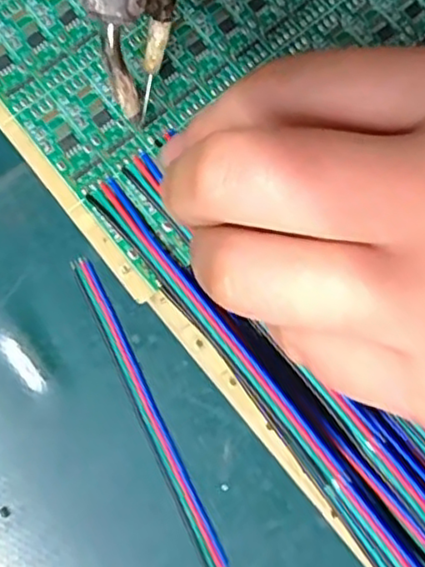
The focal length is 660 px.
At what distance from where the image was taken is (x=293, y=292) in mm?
122

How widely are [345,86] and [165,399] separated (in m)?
0.117

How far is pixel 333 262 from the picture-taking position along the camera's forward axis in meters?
0.119

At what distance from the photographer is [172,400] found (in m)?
0.208

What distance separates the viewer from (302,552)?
203mm

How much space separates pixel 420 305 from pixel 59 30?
133mm

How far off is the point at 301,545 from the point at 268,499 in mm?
14

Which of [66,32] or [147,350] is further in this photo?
[147,350]

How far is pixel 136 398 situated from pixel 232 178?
0.347ft

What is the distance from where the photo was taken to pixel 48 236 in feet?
0.697

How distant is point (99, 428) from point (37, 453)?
0.019 meters

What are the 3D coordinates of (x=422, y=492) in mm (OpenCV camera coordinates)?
(51, 49, 177)

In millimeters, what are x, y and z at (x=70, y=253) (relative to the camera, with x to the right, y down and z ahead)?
(-46, -11, 212)

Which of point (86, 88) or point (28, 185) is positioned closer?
point (86, 88)

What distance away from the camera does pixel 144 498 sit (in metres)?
0.205

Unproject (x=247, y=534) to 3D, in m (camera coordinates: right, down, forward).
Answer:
(0.009, 0.068, 0.204)

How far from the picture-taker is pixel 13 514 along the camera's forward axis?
202mm

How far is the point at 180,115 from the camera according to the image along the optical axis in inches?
7.32

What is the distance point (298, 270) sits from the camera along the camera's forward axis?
121mm

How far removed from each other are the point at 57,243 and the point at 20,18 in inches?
2.82
